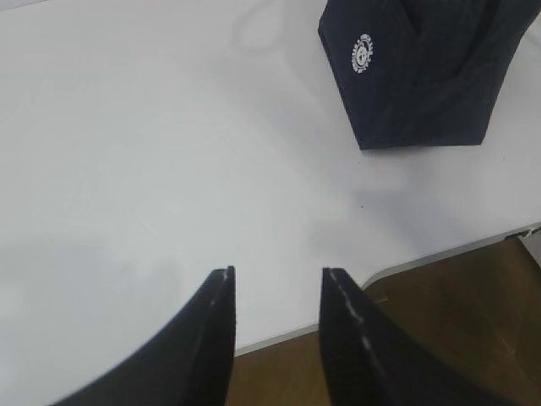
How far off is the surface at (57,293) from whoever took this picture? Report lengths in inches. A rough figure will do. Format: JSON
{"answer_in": 15}

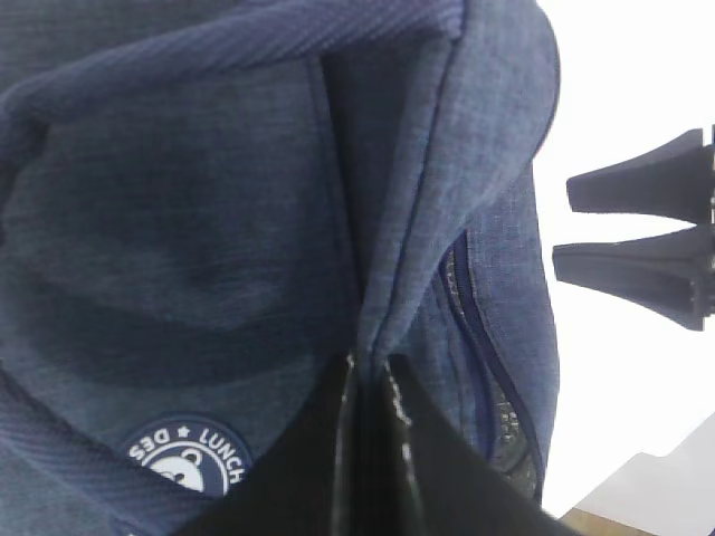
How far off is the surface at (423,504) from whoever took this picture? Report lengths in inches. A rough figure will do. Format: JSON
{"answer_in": 3}

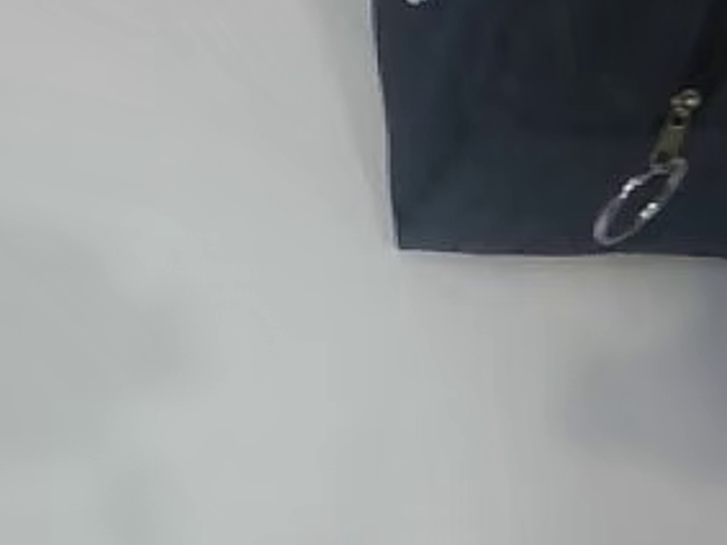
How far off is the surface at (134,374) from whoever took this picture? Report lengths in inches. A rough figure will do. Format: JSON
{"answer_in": 16}

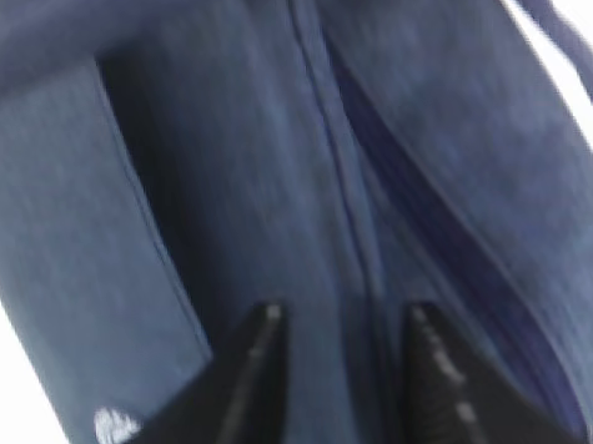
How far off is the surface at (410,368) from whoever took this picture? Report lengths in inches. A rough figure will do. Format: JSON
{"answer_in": 4}

